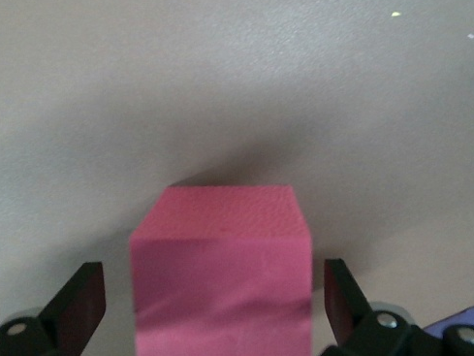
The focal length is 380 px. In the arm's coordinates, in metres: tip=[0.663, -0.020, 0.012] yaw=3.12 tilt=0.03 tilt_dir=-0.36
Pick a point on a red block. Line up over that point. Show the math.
Red block: at (220, 277)
Where the gripper would land: (215, 265)
Offset right in the picture: about 0.006 m
Offset up in the picture: about 0.016 m (as if seen from straight overhead; perspective puts the point's pixel below the landing spot)
Picture right, in the arm's axes = (cos(yaw), sin(yaw)) = (cos(3.12), sin(3.12)) = (-1.000, 0.022)
Picture up, in the arm's axes = (-sin(yaw), cos(yaw)) = (-0.022, -1.000)
Move = offset right * picture right + offset up * picture up = 0.006 * (-1.000, 0.022) + 0.016 * (-0.022, -1.000) = (-0.006, -0.016) m
Goal = tip + move = (0.663, -0.020) + (-0.006, -0.016) = (0.657, -0.036) m
Distance to move = sqrt((-0.006)^2 + (-0.016)^2) = 0.017 m
Lined up before moving (within 0.02 m)? 0.017 < 0.02, so yes
